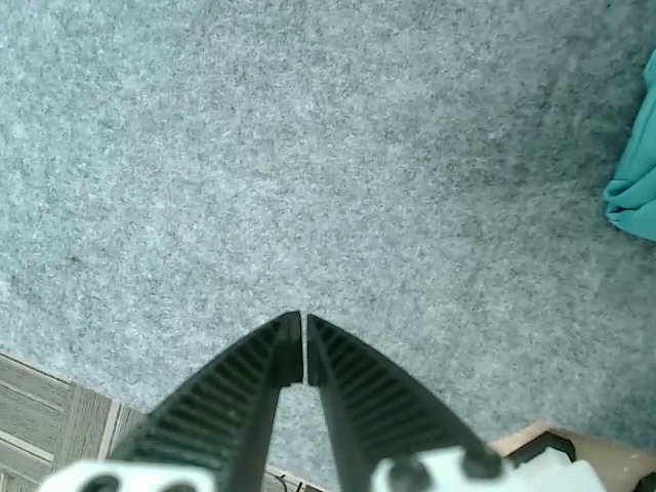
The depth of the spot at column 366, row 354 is 4 inches.
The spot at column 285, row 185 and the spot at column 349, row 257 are 2 inches apart.
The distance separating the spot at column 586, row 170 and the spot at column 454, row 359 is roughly 4 inches.
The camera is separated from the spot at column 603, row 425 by 9 inches.
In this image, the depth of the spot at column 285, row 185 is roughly 9 inches.
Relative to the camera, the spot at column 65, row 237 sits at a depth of 11 inches.
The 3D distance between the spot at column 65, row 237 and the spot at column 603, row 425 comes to 12 inches.
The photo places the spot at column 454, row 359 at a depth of 9 inches.
